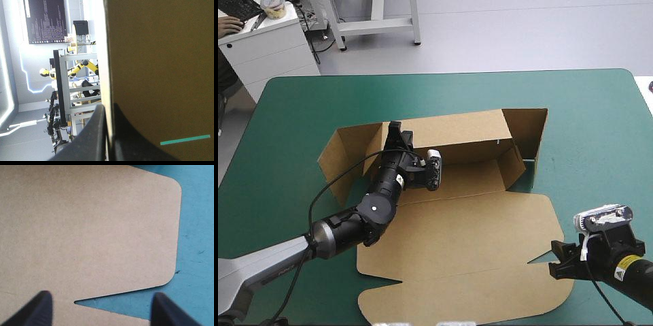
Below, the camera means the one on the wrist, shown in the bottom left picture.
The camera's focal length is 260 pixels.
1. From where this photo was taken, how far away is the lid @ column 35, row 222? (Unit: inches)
11.6 inches.
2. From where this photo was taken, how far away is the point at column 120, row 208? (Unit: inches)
11.7 inches.
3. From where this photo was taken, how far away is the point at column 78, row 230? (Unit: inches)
11.4 inches.
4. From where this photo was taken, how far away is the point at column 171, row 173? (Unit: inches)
12.2 inches.
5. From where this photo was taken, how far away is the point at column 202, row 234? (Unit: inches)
11.1 inches.
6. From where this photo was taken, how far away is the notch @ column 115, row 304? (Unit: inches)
10.3 inches.
